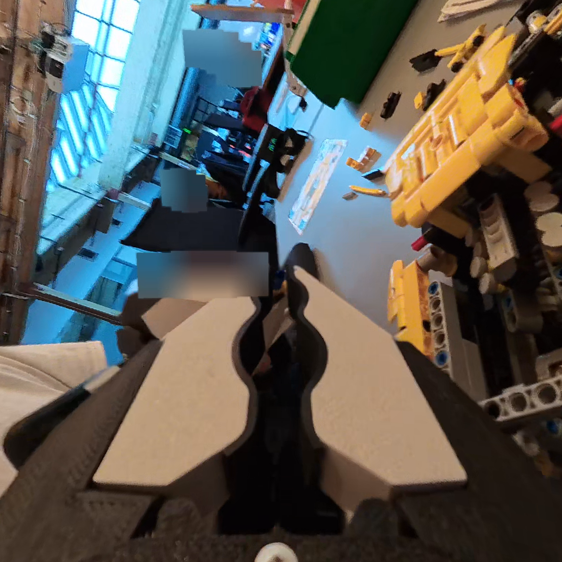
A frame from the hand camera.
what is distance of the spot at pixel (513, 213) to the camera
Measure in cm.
14.0
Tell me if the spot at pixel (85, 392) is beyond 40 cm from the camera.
Nope
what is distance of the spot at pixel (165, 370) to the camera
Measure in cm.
8.5
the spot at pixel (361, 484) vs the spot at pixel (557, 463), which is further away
spot at pixel (557, 463)
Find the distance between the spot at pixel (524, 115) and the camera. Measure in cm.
11.5
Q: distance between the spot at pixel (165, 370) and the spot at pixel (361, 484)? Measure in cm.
4.9
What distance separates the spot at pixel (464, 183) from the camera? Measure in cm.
14.0
